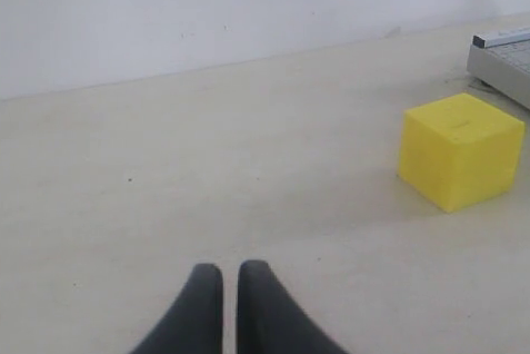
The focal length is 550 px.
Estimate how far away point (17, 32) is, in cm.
60.1
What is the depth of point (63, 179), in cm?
47.9
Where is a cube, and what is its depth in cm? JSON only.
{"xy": [462, 149], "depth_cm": 37.6}
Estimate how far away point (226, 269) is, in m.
0.371
